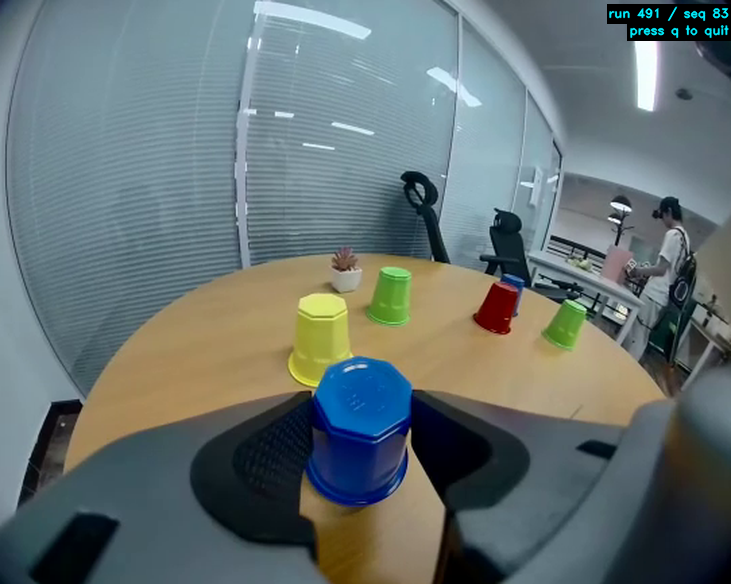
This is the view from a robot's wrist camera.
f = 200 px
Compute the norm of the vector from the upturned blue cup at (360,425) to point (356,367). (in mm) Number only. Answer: 30
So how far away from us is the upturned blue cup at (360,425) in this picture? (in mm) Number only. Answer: 76
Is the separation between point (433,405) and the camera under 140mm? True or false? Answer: True
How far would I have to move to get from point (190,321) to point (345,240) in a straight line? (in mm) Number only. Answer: 778
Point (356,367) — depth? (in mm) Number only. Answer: 101
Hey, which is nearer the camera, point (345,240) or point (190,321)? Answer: point (190,321)
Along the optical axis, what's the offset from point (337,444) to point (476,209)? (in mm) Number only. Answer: 1311
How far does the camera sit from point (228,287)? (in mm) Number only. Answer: 374
